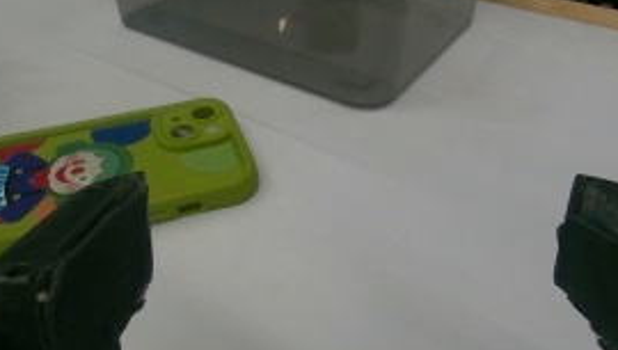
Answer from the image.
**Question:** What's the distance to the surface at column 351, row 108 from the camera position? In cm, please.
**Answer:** Approximately 28.6 cm

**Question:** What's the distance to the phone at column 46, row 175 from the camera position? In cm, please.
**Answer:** Approximately 22.5 cm

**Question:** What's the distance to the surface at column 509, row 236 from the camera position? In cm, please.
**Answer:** Approximately 21.4 cm

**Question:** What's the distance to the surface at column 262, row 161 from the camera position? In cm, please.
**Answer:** Approximately 25.1 cm

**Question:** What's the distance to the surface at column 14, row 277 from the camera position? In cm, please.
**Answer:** Approximately 6.3 cm

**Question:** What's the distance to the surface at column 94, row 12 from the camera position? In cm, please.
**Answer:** Approximately 38.6 cm

